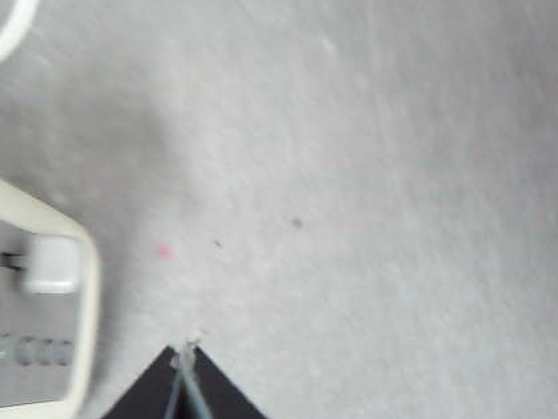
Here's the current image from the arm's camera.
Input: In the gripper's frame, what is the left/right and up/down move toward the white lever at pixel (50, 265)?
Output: The gripper should go 6.3 cm left and 3.4 cm down.
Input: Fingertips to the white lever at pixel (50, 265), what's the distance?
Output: I'd put it at 14.8 cm.
